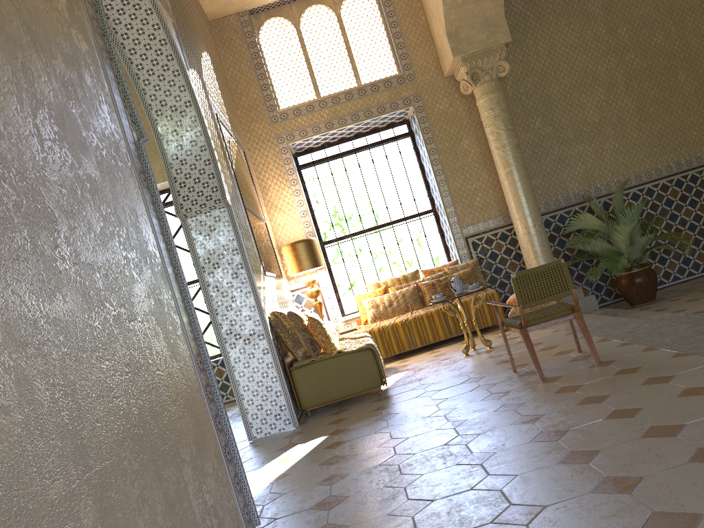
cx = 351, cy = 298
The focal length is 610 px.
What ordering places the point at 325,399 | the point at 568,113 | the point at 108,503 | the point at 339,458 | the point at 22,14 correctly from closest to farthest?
the point at 108,503
the point at 22,14
the point at 339,458
the point at 325,399
the point at 568,113

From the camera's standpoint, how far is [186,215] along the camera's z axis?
8.04m

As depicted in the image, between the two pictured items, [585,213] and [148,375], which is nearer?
[148,375]

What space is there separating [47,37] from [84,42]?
2.26 feet

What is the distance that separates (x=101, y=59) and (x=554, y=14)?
11.5 meters

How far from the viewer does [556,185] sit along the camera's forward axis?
13.1 m

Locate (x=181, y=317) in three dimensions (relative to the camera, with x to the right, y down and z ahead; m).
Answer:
(-1.23, 0.14, 4.41)

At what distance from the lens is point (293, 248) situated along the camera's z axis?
12007 mm

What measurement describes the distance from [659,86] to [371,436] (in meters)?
11.0

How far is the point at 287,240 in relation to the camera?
13.1 meters

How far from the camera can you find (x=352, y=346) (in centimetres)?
885

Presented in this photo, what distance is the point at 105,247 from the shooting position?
11.1ft

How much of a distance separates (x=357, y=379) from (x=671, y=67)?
1022 cm

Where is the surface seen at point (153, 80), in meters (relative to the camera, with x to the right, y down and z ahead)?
(-2.55, -2.80, 7.81)

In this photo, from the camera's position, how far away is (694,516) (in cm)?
296

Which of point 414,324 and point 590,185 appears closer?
point 414,324

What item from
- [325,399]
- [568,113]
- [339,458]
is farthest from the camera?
[568,113]

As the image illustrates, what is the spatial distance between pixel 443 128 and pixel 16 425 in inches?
478

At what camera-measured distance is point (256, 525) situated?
468 cm

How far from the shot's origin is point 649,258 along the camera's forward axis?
43.1ft

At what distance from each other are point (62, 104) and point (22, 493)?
7.45 feet

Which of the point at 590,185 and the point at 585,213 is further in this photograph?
the point at 590,185

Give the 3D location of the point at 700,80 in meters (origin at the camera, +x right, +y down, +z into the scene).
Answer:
(7.49, -4.69, 13.10)
